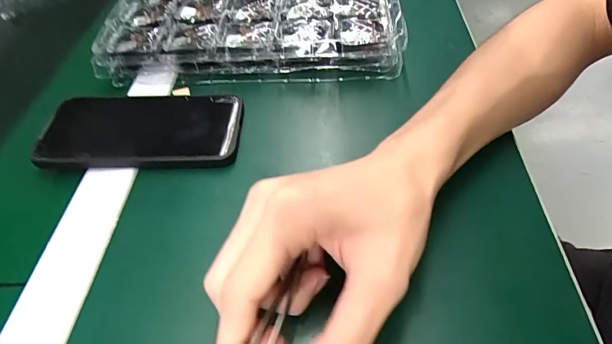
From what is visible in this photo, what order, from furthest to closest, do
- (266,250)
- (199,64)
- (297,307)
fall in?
(199,64)
(297,307)
(266,250)

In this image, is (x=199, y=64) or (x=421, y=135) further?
(x=199, y=64)

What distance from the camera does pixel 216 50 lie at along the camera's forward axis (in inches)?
14.21

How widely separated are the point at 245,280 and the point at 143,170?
169 mm

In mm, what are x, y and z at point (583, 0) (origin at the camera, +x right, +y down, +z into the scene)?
(226, -140, 323)

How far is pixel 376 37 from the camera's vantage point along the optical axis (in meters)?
0.353

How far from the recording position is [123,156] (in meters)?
0.311

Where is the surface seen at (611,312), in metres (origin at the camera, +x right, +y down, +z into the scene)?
(0.286, 0.132, 0.371)

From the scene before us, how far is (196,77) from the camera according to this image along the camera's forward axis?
37.6 centimetres

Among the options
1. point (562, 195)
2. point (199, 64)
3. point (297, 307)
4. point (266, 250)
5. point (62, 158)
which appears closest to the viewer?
point (266, 250)

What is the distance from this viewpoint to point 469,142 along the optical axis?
10.01 inches

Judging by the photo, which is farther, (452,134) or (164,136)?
(164,136)

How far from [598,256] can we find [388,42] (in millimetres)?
349

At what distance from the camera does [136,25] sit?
40.4 cm

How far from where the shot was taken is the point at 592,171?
120.3cm

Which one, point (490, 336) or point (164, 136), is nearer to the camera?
point (490, 336)

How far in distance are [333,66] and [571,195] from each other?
3.873 ft

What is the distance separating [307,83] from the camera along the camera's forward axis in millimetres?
377

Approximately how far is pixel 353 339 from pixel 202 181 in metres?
0.180

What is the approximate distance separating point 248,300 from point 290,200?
0.165 ft

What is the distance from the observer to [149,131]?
0.322m

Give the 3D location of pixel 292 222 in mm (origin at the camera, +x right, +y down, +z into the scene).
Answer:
(-6, 23, 180)

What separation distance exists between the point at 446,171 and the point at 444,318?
8.6cm
